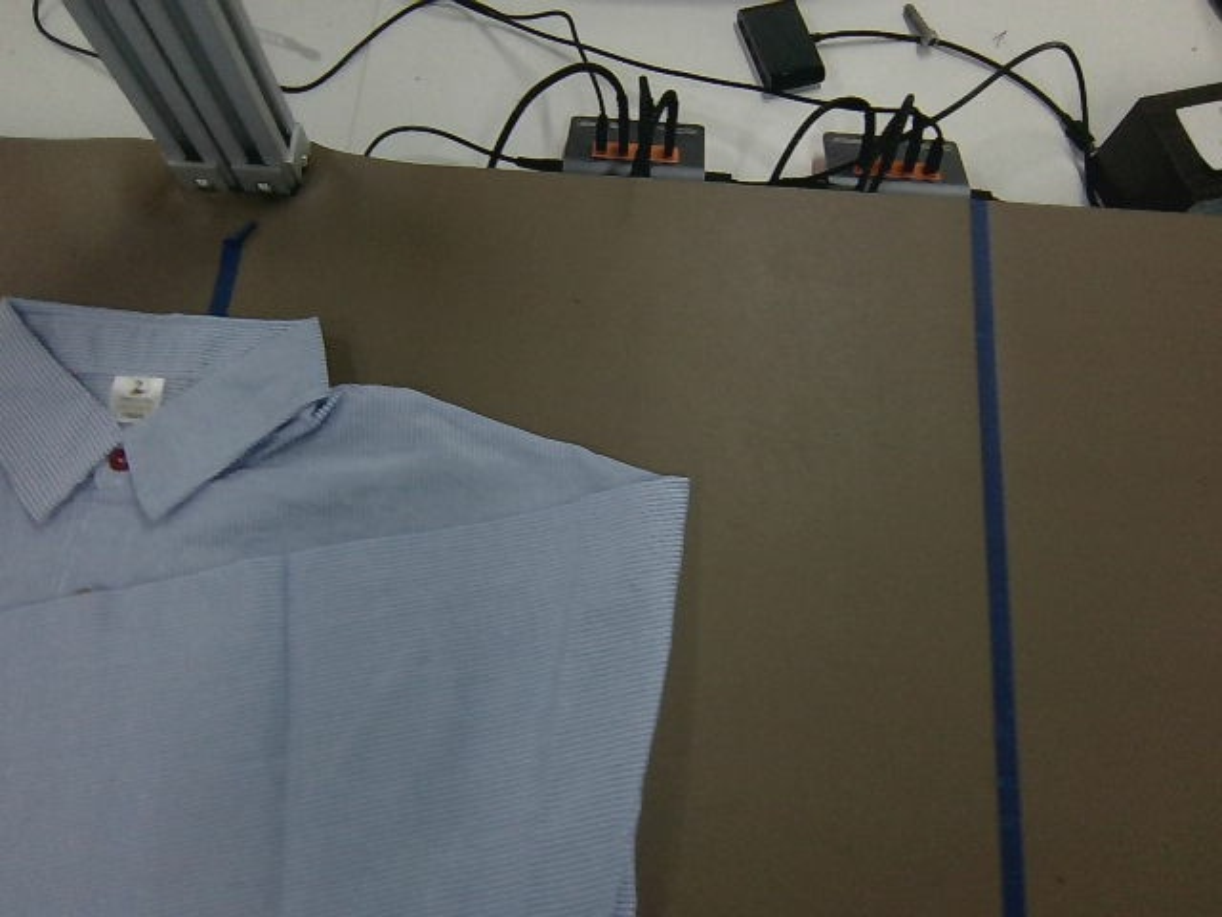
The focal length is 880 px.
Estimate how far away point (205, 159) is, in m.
0.452
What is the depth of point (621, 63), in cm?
64.0
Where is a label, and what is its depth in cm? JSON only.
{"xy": [134, 392], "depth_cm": 44.0}
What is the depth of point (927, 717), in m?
0.397
